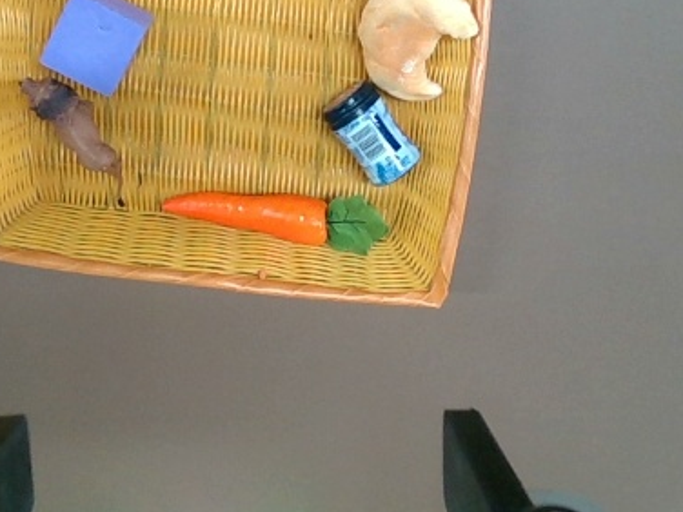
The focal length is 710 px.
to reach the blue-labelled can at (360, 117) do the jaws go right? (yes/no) yes
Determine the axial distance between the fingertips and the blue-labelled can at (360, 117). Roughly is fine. That'd be 40 cm.
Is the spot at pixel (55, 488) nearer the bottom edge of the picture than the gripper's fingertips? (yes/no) Yes.
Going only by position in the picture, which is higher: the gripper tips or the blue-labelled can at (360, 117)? The blue-labelled can at (360, 117) is higher in the picture.
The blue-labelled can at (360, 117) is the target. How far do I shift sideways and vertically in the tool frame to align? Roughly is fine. Move the gripper 7 cm to the right and 5 cm up.
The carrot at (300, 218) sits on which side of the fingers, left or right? Looks like right.
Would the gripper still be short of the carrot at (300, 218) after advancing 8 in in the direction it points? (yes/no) yes
